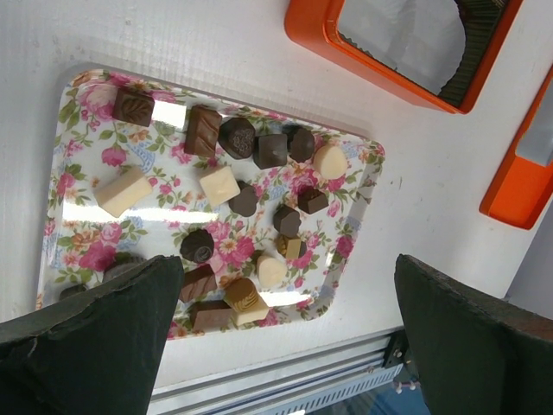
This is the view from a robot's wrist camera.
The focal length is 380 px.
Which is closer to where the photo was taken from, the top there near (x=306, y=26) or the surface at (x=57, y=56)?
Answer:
The surface at (x=57, y=56)
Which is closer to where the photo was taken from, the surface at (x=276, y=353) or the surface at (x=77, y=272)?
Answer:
The surface at (x=77, y=272)
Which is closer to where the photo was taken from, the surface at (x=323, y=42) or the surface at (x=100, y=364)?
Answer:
The surface at (x=100, y=364)
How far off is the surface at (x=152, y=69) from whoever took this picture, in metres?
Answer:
Approximately 0.258 meters
